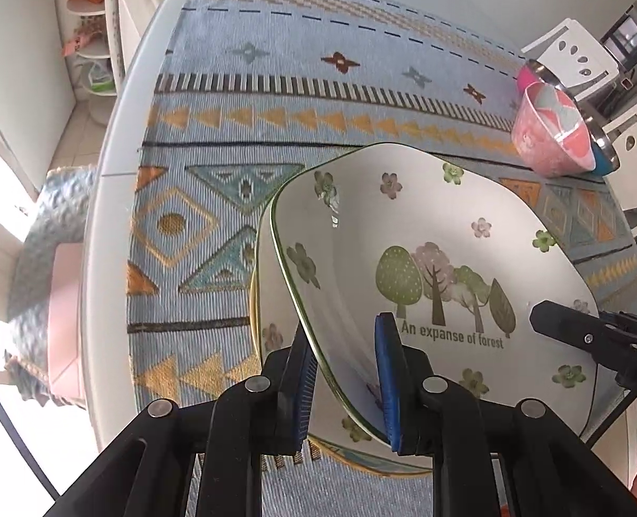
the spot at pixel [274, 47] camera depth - 0.284 m
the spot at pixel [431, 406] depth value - 0.070 m
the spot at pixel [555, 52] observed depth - 0.863 m
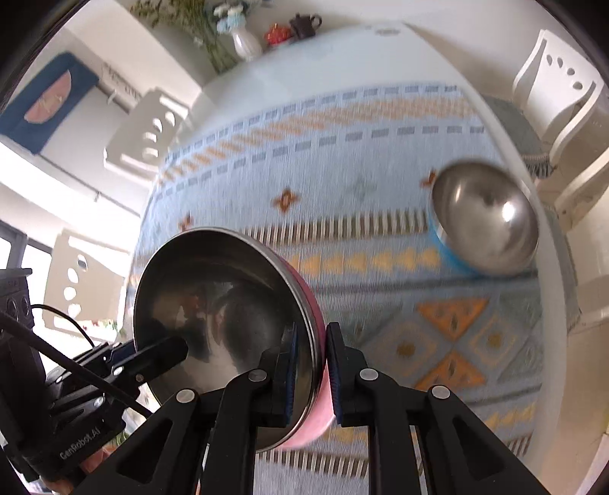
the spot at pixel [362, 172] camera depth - 0.286 m
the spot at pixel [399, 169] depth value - 0.269 m
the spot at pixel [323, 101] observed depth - 0.359 m
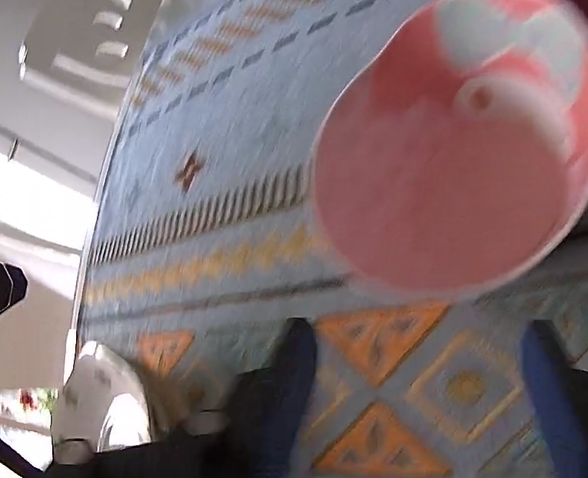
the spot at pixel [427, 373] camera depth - 0.224 m
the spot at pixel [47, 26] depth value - 0.622 m
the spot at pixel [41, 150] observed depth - 1.084 m
